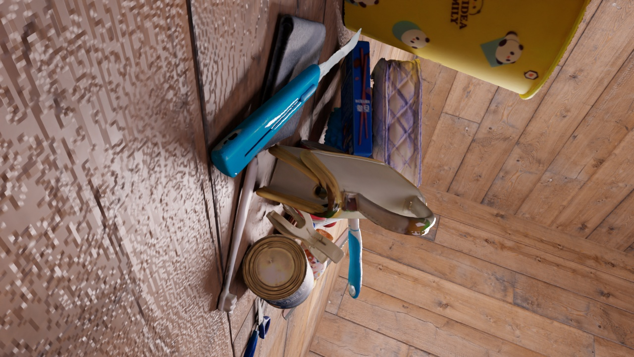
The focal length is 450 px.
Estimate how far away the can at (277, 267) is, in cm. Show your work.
Opposite edges: (277, 234), (277, 308)
Real span across the view ≈ 9.0 cm
Apparent span = 308 - 234 = 74 px
Distance = focal length · real span / apparent span = 450 · 9.0 / 74 = 54.7 cm
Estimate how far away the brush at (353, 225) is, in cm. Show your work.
Opposite edges: (330, 113), (359, 293)
Real span across the view ≈ 29.8 cm
Apparent span = √((359 - 330)² + (293 - 113)²) = 182 px
Distance = focal length · real span / apparent span = 450 · 29.8 / 182 = 73.7 cm
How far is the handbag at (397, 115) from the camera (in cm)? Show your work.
Opposite edges: (417, 59), (417, 187)
Real span across the view ≈ 18.3 cm
Apparent span = 187 - 59 = 128 px
Distance = focal length · real span / apparent span = 450 · 18.3 / 128 = 64.3 cm
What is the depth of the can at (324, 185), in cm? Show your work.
Opposite edges: (273, 182), (358, 182)
Real span across the view ≈ 11.0 cm
Apparent span = 358 - 273 = 85 px
Distance = focal length · real span / apparent span = 450 · 11.0 / 85 = 58.2 cm
